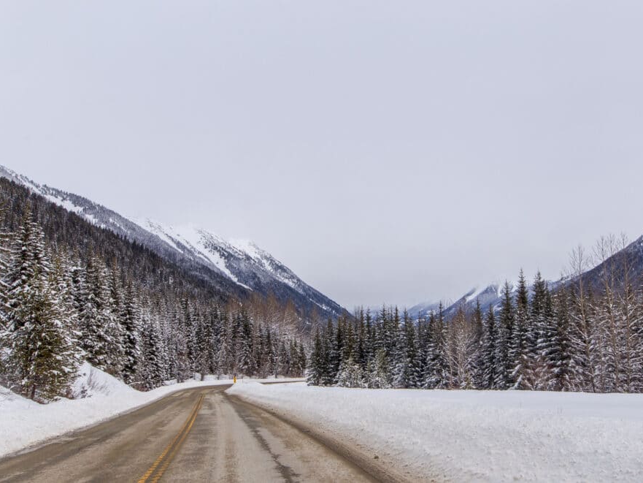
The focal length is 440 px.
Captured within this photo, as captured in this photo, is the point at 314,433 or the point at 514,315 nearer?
the point at 314,433

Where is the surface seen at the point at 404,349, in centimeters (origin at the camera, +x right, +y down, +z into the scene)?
(1210, 1569, 6395)

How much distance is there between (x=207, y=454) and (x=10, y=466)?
14.3 feet

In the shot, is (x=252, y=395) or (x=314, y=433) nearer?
(x=314, y=433)

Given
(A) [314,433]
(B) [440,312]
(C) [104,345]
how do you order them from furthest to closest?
(B) [440,312], (C) [104,345], (A) [314,433]

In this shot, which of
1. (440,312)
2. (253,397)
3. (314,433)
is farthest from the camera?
(440,312)

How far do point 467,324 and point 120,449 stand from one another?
68.8 metres

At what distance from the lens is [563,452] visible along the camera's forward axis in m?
7.21

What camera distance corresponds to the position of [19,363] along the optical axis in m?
22.7

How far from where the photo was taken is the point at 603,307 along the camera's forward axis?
3625 centimetres

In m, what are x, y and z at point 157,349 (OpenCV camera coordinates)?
(-24.47, 16.13, 66.11)

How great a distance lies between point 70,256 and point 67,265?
368 inches

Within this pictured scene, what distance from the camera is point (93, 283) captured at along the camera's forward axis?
46195 mm

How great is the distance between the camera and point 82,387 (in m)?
32.1

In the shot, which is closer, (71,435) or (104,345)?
(71,435)

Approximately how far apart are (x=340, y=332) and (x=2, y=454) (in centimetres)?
6292

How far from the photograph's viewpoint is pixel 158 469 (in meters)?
9.42

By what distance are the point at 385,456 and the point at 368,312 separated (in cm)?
6965

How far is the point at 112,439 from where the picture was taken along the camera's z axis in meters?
14.1

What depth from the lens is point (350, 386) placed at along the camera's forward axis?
2338 inches

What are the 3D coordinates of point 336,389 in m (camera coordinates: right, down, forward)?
(0.83, 7.90, 23.52)

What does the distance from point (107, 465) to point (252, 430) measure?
6442mm

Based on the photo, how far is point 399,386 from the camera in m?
63.0
